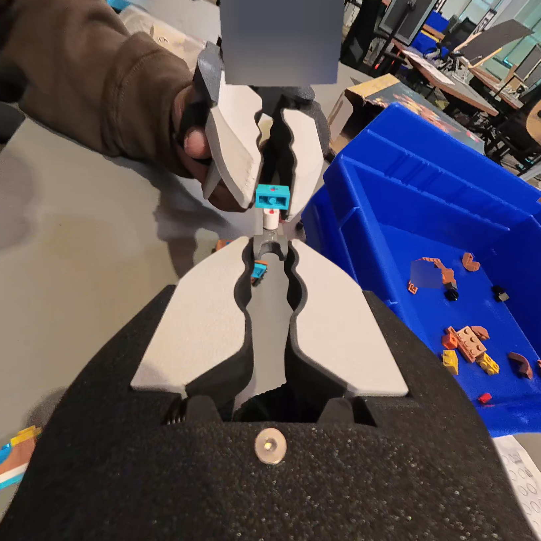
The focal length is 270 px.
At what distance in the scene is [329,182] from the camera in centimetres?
23.2

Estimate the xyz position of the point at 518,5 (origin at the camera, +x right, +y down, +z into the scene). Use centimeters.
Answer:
(460.4, -493.0, 473.5)

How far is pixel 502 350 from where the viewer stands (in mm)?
278

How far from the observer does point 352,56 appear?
2.192 m

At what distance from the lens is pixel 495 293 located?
336 millimetres

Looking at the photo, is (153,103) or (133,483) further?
(153,103)

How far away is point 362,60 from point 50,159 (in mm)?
2613

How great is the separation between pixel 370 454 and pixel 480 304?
34.4 centimetres

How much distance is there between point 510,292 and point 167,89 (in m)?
0.442

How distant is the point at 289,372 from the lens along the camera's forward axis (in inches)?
3.13

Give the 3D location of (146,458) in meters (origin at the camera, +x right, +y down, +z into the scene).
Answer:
(-0.022, 0.033, 0.049)

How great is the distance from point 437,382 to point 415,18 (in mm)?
2300

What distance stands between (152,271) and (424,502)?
0.709 ft

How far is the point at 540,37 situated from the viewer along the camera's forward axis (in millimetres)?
4671

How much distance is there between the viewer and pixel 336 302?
0.090 meters

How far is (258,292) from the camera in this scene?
0.247 metres

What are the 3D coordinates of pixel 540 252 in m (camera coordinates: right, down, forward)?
(0.321, -0.023, 0.315)

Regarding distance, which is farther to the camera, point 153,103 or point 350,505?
point 153,103

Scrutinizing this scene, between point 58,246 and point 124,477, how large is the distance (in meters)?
0.213

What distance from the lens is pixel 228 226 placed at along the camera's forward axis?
0.904ft
